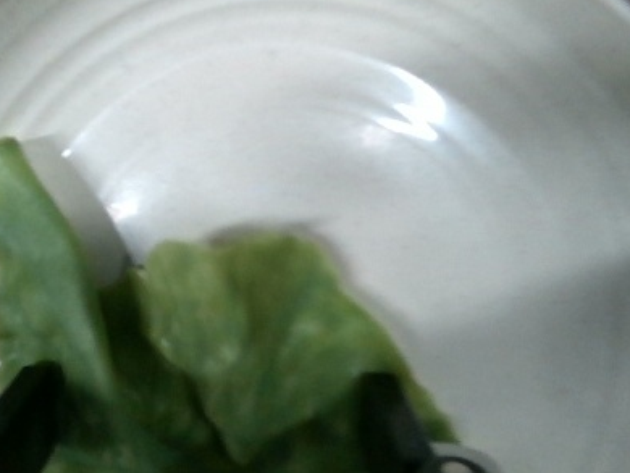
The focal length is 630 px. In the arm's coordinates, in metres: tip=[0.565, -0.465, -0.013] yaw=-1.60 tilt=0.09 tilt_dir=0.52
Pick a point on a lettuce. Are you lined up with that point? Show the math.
Lettuce: at (215, 364)
Going straight down, the gripper lands at: (208, 409)
Gap right in the picture ≈ 0.006 m
Gap up in the picture ≈ 0.022 m
Picture right, in the arm's axes = (cos(yaw), sin(yaw)) = (cos(-1.60), sin(-1.60)) = (-0.029, -1.000)
Picture up, in the arm's axes = (-sin(yaw), cos(yaw)) = (1.000, -0.029)
Move = gap right · picture right + gap up · picture up = 0.006 · (-0.029, -1.000) + 0.022 · (1.000, -0.029) = (0.022, -0.007) m
New position = tip + move = (0.565, -0.465) + (0.022, -0.007) = (0.587, -0.472) m
Distance to move = √(0.022² + (-0.007)²) = 0.023 m
Lined up (within 0.02 m)? 0.023 ≥ 0.02, so no
